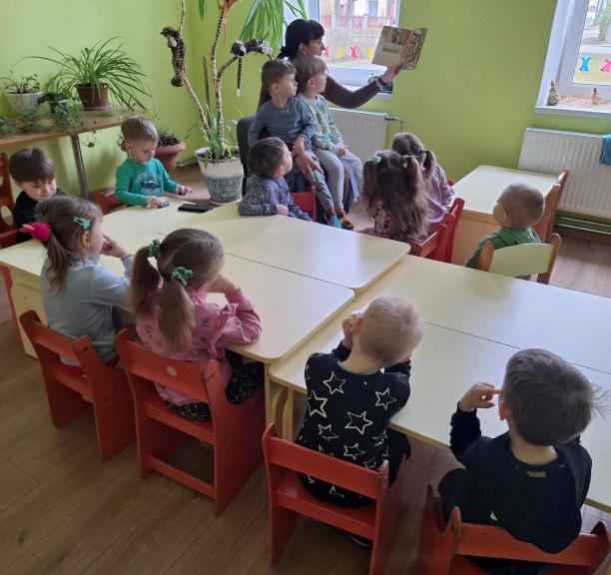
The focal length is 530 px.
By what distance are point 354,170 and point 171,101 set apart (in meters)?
2.41

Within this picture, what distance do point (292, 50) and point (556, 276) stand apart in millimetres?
2096

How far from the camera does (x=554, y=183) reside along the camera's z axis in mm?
3303

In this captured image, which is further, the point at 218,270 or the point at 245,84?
the point at 245,84

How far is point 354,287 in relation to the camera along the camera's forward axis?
73.4 inches

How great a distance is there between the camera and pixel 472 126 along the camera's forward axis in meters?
3.94

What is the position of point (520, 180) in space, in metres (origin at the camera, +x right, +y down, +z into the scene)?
(1.43, -0.71, 3.54)

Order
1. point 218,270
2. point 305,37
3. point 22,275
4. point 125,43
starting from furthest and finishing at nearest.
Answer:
point 125,43 > point 305,37 > point 22,275 > point 218,270

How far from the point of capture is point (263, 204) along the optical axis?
249cm

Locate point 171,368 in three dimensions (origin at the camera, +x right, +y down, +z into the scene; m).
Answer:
(-0.37, 0.23, 1.48)

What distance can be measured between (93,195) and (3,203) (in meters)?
1.46

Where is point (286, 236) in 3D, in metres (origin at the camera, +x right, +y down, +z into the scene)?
(-0.08, -0.22, 2.29)

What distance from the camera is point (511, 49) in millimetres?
3607

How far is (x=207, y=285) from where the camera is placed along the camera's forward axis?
155 centimetres

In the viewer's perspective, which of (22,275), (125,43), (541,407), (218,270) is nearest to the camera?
(541,407)

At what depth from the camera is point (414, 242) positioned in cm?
233

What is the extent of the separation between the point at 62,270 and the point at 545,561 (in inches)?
60.6

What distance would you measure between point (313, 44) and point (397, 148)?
94cm

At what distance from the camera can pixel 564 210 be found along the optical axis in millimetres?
3820

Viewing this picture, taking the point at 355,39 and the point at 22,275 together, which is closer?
the point at 22,275

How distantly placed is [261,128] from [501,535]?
2.50 meters

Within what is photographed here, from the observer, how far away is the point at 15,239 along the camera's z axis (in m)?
2.72

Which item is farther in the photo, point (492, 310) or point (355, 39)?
point (355, 39)
